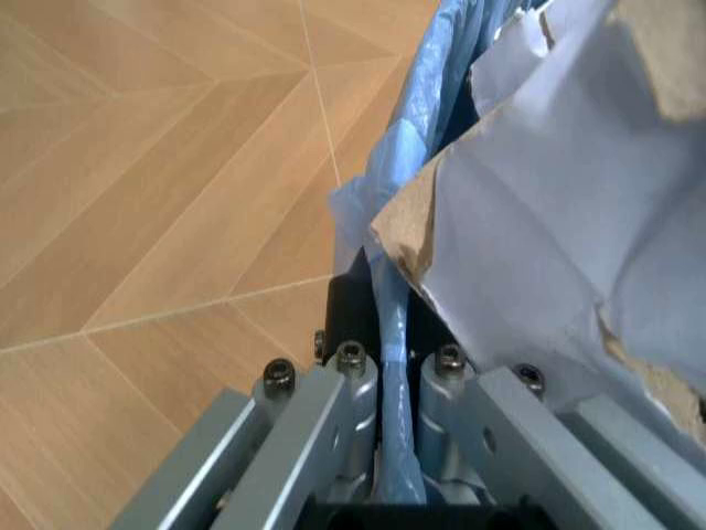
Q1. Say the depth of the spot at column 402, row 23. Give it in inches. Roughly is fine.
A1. 35 inches, roughly.

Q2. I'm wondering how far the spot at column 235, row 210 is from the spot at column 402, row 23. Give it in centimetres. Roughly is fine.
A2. Around 56 centimetres, point to point.

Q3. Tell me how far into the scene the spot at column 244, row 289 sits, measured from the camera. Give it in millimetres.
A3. That's 558 millimetres.

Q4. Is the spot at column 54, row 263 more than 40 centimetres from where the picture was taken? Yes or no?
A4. Yes

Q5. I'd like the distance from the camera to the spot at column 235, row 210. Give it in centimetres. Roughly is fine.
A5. Approximately 62 centimetres.

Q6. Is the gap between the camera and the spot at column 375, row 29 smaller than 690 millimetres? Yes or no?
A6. No

